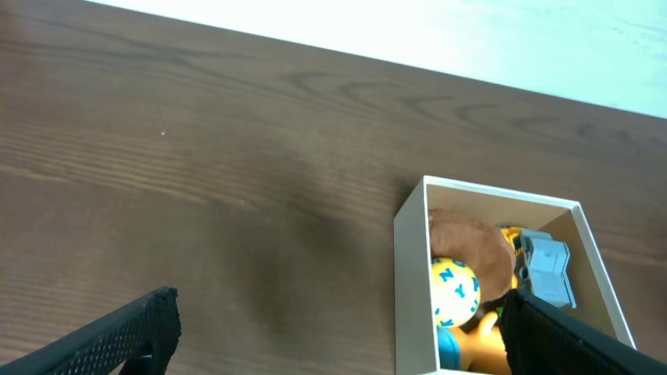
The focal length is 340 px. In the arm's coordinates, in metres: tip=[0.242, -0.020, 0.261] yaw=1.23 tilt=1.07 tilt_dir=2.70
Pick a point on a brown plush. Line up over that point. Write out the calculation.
Brown plush: pixel (466, 241)
Spot straight below the gripper: below the picture
Offset right in the picture ≈ 0.172 m
Offset up in the picture ≈ 0.127 m
Picture right, in the arm's axes = (cos(yaw), sin(yaw)) = (cos(1.23), sin(1.23)) = (0.334, 0.942)
Picture up, in the arm's axes = (-sin(yaw), cos(yaw)) = (-0.942, 0.334)
Move = offset right × picture right + offset up × picture up = 0.172 × (0.334, 0.942) + 0.127 × (-0.942, 0.334) = (-0.062, 0.204) m
Target = tip + move = (0.242, -0.020) + (-0.062, 0.204) = (0.180, 0.184) m
Distance to move = √((-0.062)² + 0.204²) = 0.213 m
Lined up before the move (within 0.02 m)? 0.213 ≥ 0.02, so no
